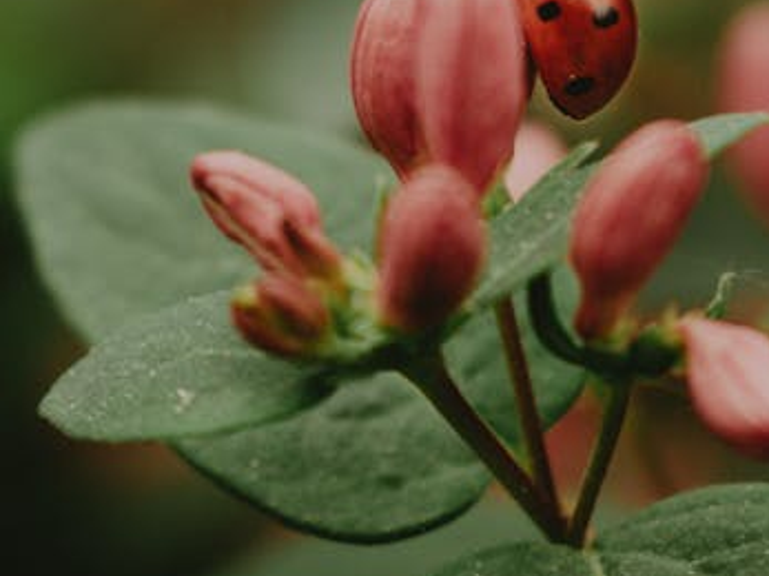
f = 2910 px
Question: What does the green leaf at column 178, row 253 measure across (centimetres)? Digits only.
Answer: 1.1

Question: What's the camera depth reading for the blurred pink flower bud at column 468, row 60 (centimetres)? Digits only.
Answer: 8.6

